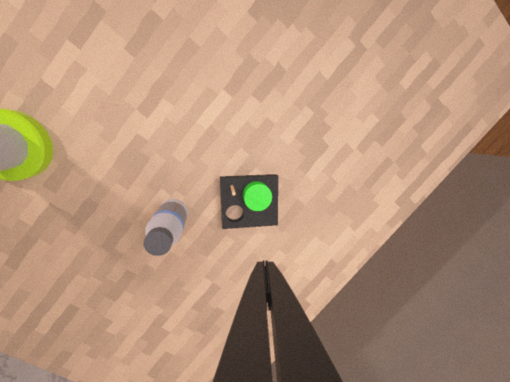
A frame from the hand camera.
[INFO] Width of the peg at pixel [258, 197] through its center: 41 mm
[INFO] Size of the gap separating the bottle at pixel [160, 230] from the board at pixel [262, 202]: 51 mm
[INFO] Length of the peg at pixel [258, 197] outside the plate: 19 mm
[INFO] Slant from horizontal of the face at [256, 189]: 1 degree
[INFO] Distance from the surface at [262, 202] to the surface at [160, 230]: 148 mm
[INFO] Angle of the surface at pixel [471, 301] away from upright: 0 degrees
